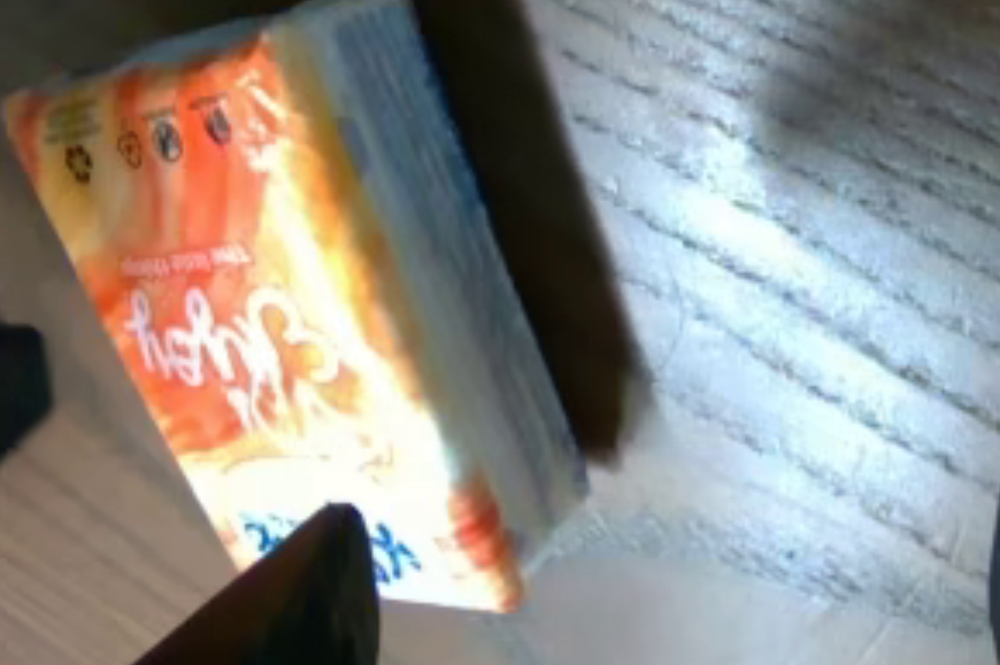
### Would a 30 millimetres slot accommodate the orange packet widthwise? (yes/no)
No.

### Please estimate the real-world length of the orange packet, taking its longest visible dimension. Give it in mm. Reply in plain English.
Along its longest axis, the orange packet measures 70 millimetres.

